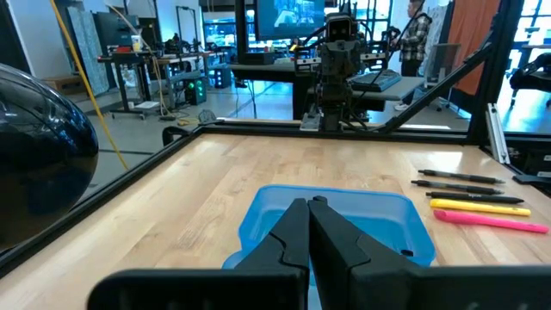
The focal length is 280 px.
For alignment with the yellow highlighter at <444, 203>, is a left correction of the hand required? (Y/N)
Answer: N
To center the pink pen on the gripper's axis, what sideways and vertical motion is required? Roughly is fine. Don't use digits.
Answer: Right by two hundred fifty-three millimetres; down by one hundred sixty-three millimetres
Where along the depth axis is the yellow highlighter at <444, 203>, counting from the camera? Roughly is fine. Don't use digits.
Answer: Four hundred thirty-five millimetres
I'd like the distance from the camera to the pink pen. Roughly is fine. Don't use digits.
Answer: Four hundred millimetres
